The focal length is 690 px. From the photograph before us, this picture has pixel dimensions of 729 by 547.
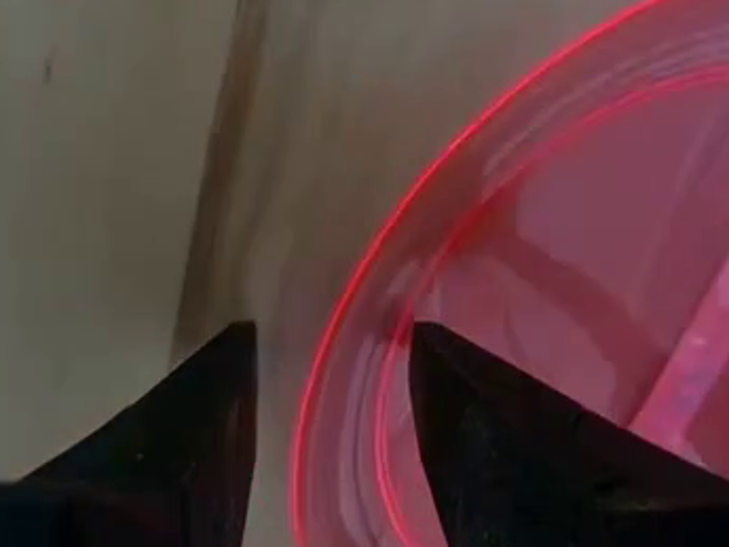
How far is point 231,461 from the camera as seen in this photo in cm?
7.7

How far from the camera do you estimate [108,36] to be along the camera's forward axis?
82 millimetres

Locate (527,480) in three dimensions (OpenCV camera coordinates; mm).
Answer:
(16, 21, 72)

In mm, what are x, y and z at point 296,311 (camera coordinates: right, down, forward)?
(-11, 6, 106)

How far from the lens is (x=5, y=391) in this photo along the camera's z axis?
9.8 cm

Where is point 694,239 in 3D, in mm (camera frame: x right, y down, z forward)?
(54, -6, 119)

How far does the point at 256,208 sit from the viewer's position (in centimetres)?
9.7

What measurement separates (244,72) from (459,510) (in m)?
0.06

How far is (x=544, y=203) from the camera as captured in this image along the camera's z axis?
0.360ft

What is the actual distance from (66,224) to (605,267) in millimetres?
85

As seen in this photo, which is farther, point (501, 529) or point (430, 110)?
point (430, 110)

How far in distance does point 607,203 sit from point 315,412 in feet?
0.19

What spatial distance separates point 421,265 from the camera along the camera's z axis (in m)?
0.11

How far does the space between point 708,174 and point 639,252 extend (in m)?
0.02

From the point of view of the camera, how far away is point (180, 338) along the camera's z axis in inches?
4.02

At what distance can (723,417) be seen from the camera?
139 mm

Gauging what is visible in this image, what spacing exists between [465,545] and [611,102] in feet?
0.22

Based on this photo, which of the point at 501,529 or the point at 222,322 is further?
the point at 222,322

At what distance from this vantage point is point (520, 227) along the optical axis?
11.0 centimetres

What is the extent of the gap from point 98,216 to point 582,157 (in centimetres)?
7.2
